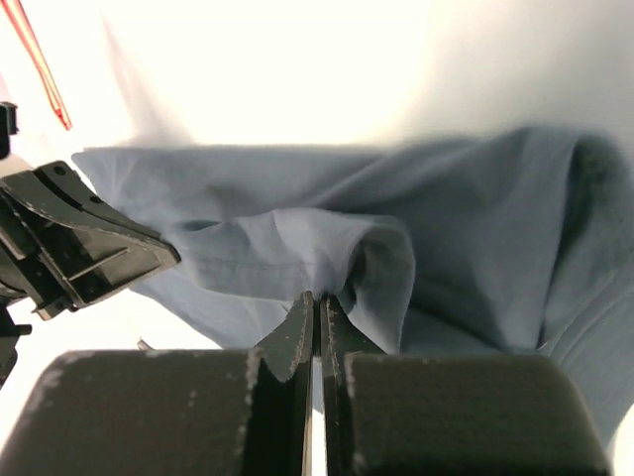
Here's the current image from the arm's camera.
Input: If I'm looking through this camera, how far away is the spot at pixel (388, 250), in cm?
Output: 17.9 centimetres.
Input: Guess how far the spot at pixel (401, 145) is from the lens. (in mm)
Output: 191 millimetres.
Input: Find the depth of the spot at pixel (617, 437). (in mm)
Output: 171 millimetres.
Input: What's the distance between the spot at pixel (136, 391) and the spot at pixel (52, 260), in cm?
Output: 29.5 centimetres.
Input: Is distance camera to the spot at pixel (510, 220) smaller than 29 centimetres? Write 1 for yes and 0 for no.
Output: 1
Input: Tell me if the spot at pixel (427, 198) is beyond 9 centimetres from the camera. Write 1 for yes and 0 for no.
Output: 1
